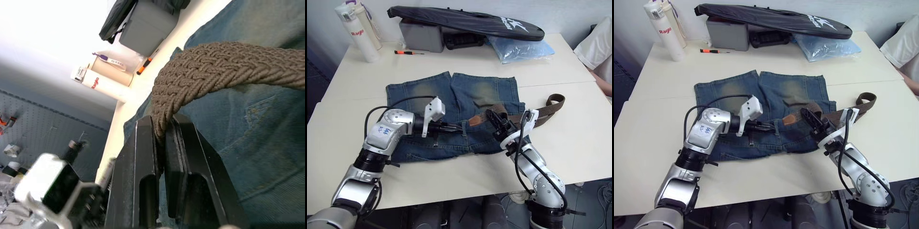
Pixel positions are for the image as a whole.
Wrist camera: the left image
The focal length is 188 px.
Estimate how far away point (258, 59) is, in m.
0.067
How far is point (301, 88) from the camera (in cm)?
6.1
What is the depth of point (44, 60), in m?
0.873
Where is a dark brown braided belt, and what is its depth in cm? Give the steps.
Location: (228, 64)
Edge pixels: (152, 104), (297, 50)
Apparent size = √((297 - 152)² + (104 - 50)²) = 155 px
True size ≈ 5.9 cm
Depth = focal length × true size / apparent size = 188 × 5.9 / 155 = 7.2 cm
